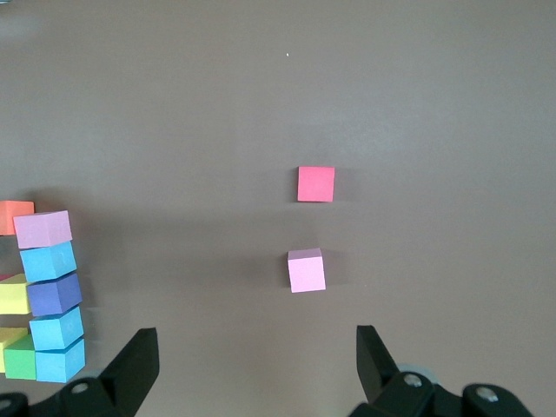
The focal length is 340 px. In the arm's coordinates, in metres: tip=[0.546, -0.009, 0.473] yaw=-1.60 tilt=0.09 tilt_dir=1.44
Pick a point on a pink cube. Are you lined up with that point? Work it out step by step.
Pink cube: at (306, 267)
Where the gripper would land: (294, 214)
Error right in the picture ≈ 0.023 m
Error up in the picture ≈ -0.085 m
Picture right, in the arm's axes = (cos(yaw), sin(yaw)) = (cos(-1.60), sin(-1.60)) = (-0.029, -1.000)
Picture up, in the arm's axes = (-sin(yaw), cos(yaw)) = (1.000, -0.029)
Move = error right · picture right + error up · picture up = 0.023 · (-0.029, -1.000) + (-0.085) · (1.000, -0.029) = (-0.086, -0.021) m
New position = tip + move = (0.546, -0.009) + (-0.086, -0.021) = (0.460, -0.030) m
Distance to move = √((-0.086)² + (-0.021)²) = 0.089 m
Lined up (within 0.02 m)? 0.089 ≥ 0.02, so no
